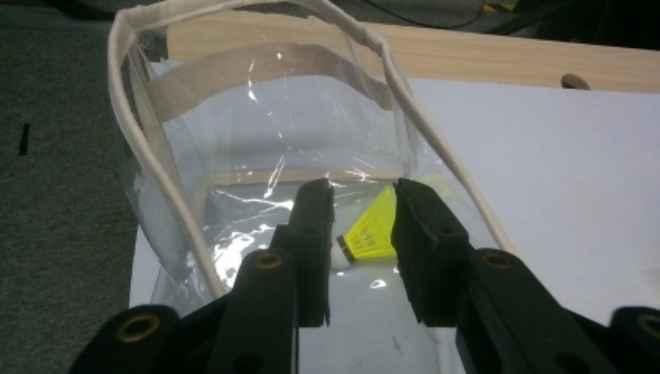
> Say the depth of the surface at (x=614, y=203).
Looking through the camera, the surface at (x=614, y=203) is about 15.6 in away.
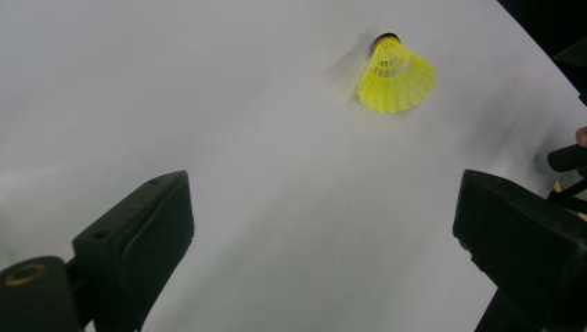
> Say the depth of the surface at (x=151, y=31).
Looking through the camera, the surface at (x=151, y=31) is about 9.6 in away.
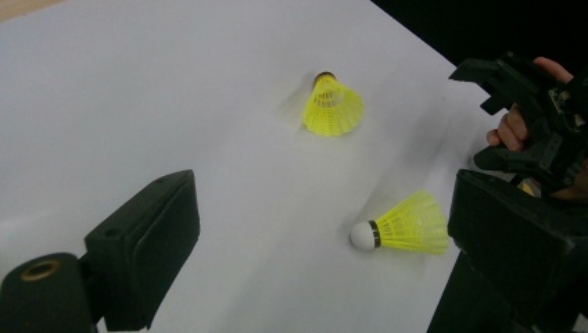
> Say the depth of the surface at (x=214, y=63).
Looking through the camera, the surface at (x=214, y=63) is about 13.5 in away.
